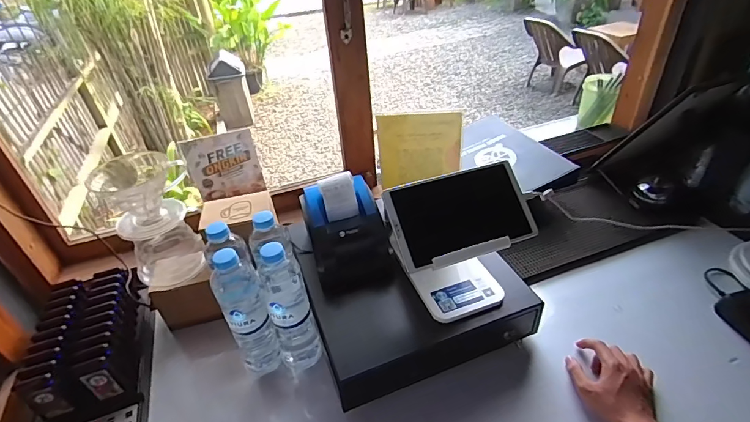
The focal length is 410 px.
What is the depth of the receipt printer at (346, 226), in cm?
68.7
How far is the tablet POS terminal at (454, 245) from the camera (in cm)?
61.8
